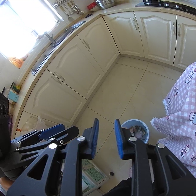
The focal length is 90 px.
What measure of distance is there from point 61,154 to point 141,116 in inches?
37.17

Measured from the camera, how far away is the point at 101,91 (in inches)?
48.97

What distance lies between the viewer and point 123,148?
0.07m

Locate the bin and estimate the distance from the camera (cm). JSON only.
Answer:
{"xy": [147, 132], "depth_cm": 58.5}

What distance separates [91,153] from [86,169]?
0.81 meters

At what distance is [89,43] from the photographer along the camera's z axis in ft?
2.85

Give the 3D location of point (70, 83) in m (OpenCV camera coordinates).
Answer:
(-0.286, -0.145, 0.912)

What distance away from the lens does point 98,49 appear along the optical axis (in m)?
0.99

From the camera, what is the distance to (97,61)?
105.0cm

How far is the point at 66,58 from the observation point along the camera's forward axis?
0.77 meters

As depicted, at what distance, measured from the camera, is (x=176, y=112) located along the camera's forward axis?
306mm

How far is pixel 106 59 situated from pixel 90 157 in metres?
1.22

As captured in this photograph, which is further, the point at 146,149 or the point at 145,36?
the point at 145,36

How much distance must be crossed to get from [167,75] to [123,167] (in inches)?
45.64

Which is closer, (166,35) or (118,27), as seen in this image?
(166,35)

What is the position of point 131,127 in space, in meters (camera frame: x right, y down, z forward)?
(0.314, 0.284, 0.815)

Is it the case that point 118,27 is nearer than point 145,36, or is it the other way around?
point 145,36

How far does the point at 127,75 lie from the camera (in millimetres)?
1164
